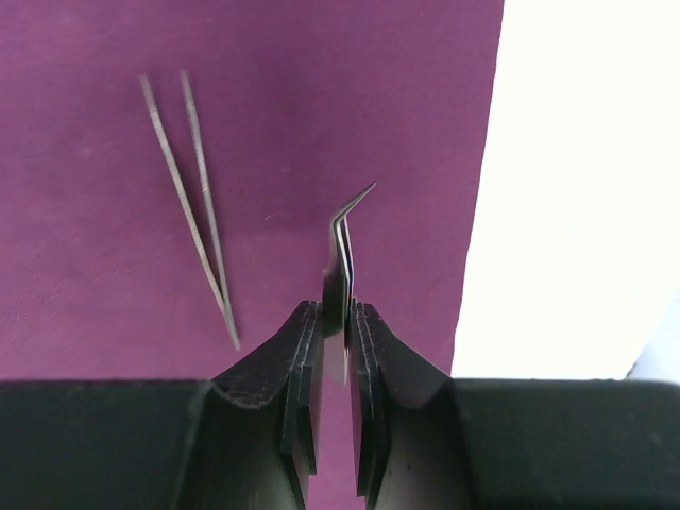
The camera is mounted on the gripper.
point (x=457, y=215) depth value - 203 mm
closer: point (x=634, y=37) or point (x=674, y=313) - Point (x=634, y=37)
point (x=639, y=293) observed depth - 331 mm
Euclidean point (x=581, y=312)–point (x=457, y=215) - 177 mm
